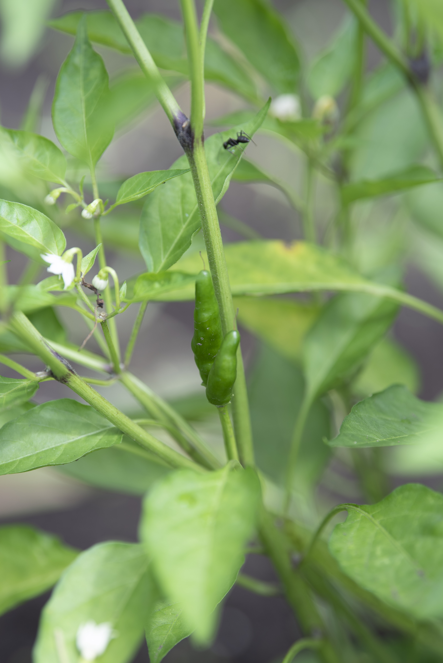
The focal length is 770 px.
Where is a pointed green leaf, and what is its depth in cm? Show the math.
Position in the image: (200, 537)
Endpoints: (196, 638), (209, 473)
Apparent size = sqrt((209 - 196)**2 + (638 - 473)**2) = 166 px
True size ~ 4.3 cm
Distance from the camera = focal length * true size / apparent size = 770 * 4.3 / 166 = 19.9 cm
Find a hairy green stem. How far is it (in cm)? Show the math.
Position in the image: (94, 396)
Endpoints: (9, 321), (200, 471)
Apparent size = sqrt((200 - 9)**2 + (471 - 321)**2) = 243 px
True size ~ 7.4 cm
Distance from the camera = focal length * true size / apparent size = 770 * 7.4 / 243 = 23.4 cm
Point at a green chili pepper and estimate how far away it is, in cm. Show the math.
Position in the image: (205, 326)
Endpoints: (204, 269), (204, 386)
Apparent size = 386 - 269 = 117 px
True size ~ 3.6 cm
Distance from the camera = focal length * true size / apparent size = 770 * 3.6 / 117 = 23.7 cm
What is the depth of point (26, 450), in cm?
24.2
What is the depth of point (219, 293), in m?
0.24
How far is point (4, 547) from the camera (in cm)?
34.1
